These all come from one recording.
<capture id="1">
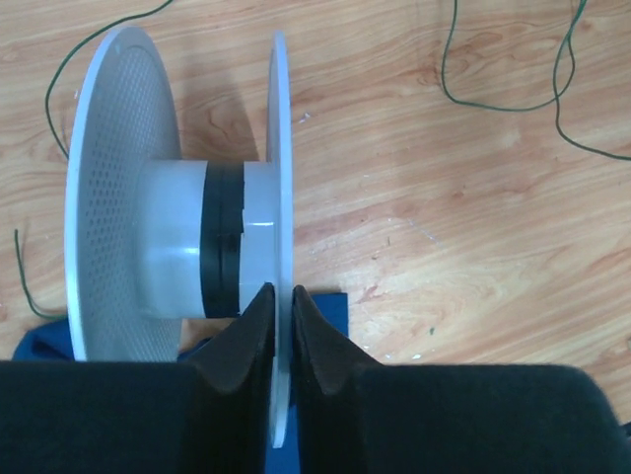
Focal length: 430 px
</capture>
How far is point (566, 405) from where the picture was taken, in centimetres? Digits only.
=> 3
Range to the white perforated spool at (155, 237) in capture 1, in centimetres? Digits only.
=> 17
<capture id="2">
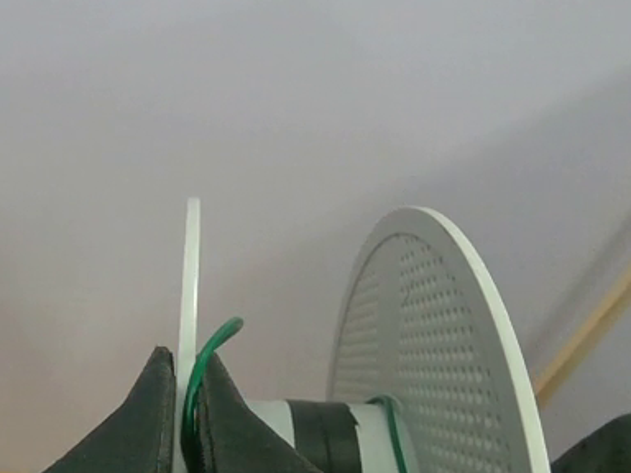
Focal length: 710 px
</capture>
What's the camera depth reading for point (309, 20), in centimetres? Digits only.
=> 51
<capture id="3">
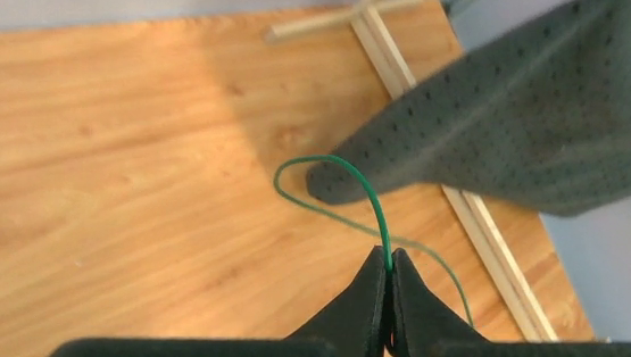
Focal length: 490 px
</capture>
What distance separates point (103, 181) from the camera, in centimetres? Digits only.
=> 44
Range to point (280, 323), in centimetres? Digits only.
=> 48
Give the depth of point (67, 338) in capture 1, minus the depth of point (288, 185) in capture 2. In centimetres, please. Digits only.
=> -29
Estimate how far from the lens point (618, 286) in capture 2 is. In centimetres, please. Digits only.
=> 71
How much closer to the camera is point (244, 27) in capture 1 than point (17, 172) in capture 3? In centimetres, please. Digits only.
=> 11
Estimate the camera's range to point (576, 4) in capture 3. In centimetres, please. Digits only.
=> 27
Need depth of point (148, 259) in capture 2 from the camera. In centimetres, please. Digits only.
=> 57
